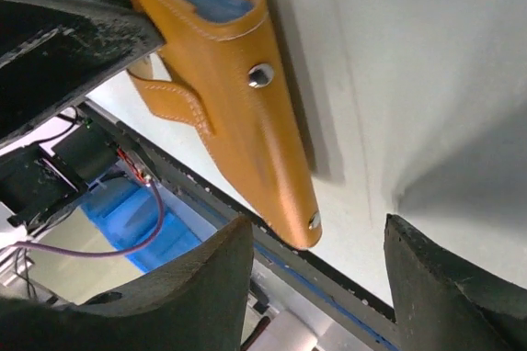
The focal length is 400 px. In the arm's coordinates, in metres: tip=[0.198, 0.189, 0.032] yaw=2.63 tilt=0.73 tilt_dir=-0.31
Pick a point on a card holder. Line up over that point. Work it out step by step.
Card holder: at (225, 96)
Spot straight below the gripper: (353, 184)
Error right in the picture ≈ -0.038 m
Error up in the picture ≈ 0.043 m
Picture right, in the arm's axes = (cos(yaw), sin(yaw)) = (cos(2.63), sin(2.63)) = (-0.872, 0.490)
Picture up, in the arm's axes = (-sin(yaw), cos(yaw)) = (-0.490, -0.872)
Move = error right * picture right + error up * picture up = -0.038 * (-0.872, 0.490) + 0.043 * (-0.490, -0.872) = (0.012, -0.056) m
Target = tip + move = (0.198, 0.189) + (0.012, -0.056) = (0.210, 0.133) m
Length of the move = sqrt(0.012^2 + (-0.056)^2) = 0.057 m
Already lined up (within 0.02 m)? 0.057 >= 0.02, so no
